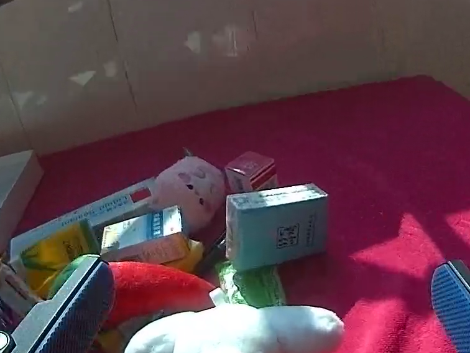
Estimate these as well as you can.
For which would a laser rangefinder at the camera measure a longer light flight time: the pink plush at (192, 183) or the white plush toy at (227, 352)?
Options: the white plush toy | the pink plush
the pink plush
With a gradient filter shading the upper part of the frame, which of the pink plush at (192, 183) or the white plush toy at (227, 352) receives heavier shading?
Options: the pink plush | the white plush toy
the pink plush
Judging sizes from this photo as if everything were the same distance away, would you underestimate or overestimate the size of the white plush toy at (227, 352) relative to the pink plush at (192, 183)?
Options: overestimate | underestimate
overestimate
